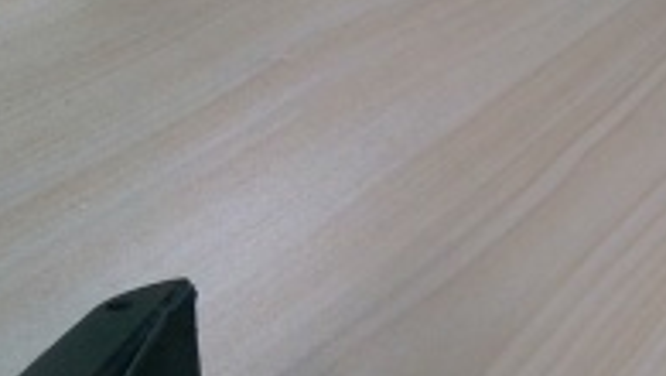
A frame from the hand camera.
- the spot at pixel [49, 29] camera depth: 6.8 inches.
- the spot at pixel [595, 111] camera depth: 7.9 inches.
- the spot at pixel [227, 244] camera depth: 6.1 inches.
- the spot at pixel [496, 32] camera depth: 8.2 inches.
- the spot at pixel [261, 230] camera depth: 6.2 inches.
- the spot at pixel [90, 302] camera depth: 5.6 inches.
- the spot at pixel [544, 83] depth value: 7.9 inches.
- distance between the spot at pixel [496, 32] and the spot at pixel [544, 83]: 0.8 inches.
